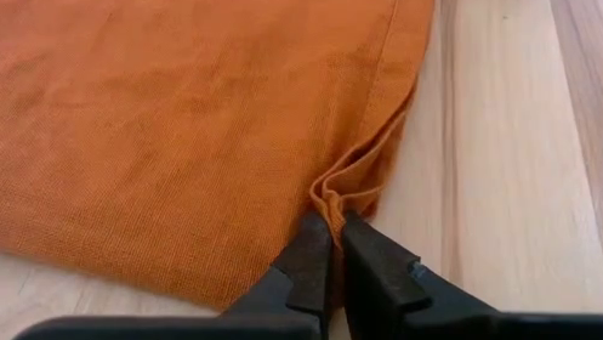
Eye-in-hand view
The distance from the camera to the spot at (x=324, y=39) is fifteen centimetres.
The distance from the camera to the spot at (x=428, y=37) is fifteen centimetres.
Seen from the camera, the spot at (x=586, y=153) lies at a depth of fourteen centimetres.
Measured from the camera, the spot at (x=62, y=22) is fifteen centimetres away.
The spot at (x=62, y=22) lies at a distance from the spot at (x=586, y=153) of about twenty centimetres.
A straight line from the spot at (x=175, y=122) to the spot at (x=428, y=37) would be ten centimetres long.
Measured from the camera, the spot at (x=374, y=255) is eight centimetres away.
